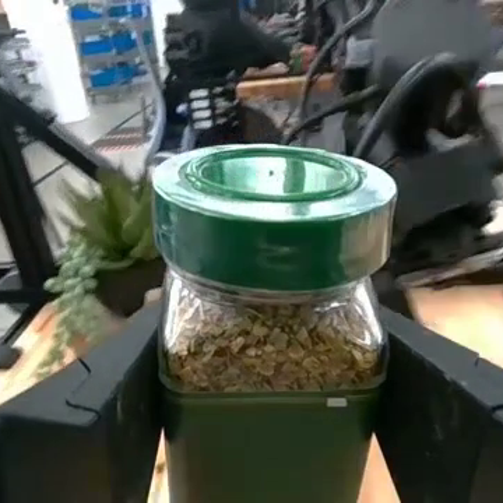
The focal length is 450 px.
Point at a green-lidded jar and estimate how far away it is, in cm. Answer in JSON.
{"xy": [273, 214], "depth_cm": 6.7}
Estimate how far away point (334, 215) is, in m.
0.067
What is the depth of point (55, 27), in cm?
366.5
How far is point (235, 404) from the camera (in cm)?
7.6
